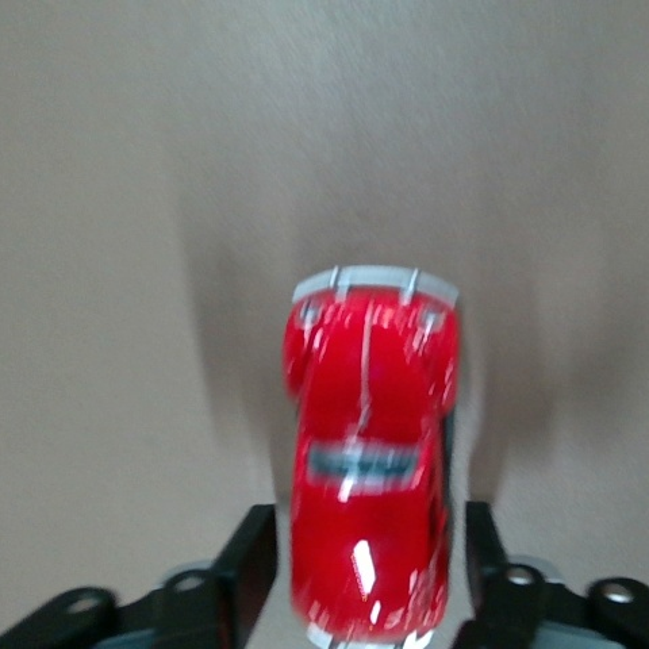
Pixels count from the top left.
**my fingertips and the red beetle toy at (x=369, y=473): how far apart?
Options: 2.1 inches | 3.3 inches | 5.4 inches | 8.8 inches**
2.1 inches

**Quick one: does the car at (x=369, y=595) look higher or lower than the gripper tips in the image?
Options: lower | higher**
lower

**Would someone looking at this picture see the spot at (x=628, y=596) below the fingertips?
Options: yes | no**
yes

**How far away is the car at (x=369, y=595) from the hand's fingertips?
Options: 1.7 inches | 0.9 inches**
1.7 inches

